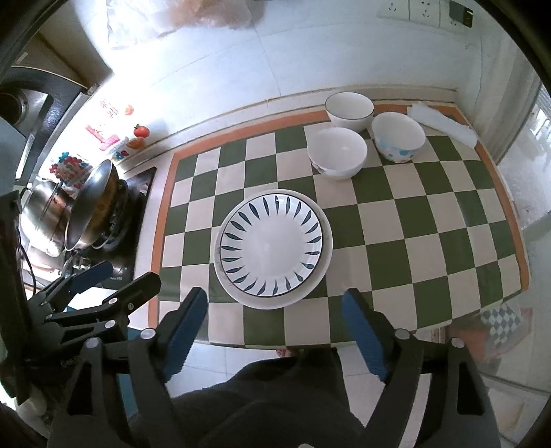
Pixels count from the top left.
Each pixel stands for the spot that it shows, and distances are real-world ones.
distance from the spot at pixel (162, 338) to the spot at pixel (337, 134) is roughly 427 mm
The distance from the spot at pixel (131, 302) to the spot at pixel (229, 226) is 274 mm.
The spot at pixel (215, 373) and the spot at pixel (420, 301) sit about 1212 mm from each other.
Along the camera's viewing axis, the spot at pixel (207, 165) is 512 mm out.
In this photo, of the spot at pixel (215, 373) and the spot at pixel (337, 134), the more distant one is the spot at pixel (215, 373).
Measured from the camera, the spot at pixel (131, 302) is 112 mm away.
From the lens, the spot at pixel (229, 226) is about 380 mm away.
